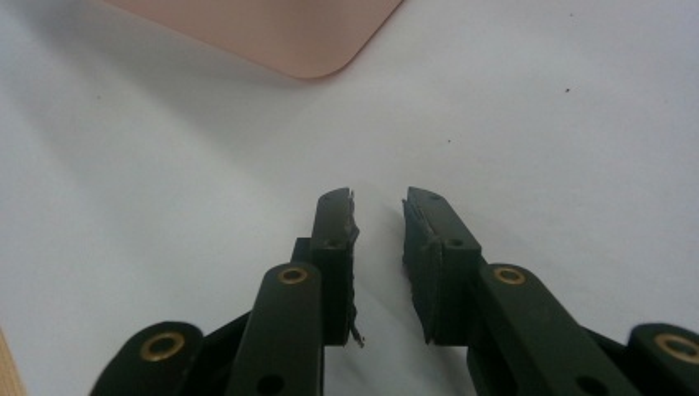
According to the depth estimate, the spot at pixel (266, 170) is 138 millimetres from the camera.
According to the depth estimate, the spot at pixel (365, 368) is 102 millimetres from the camera.
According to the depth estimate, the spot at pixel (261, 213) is 130 millimetres from the camera.
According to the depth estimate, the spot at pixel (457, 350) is 99 millimetres from the camera.
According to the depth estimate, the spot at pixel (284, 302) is 63 millimetres from the camera.
